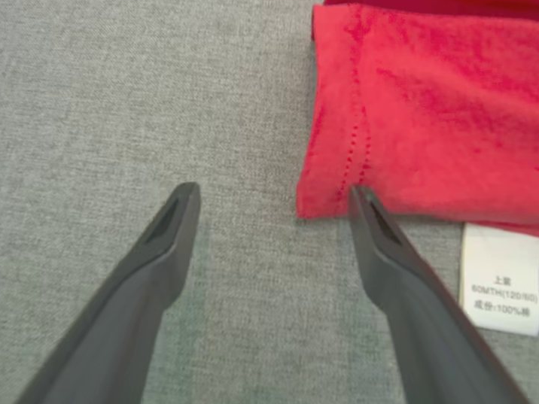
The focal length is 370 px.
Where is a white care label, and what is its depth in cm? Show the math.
Pixel: (498, 295)
Opposite edges: (498, 329), (505, 231)
Size in pixels = √((505 − 498)² + (329 − 231)²) = 98 px
Real size ≈ 3.2 cm
Distance = focal length × real size / size in pixels = 370 × 3.2 / 98 = 12.1 cm
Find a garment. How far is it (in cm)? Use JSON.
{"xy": [519, 114], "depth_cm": 10.8}
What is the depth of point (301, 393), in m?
0.11
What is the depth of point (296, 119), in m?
0.14
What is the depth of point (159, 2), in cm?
15.6
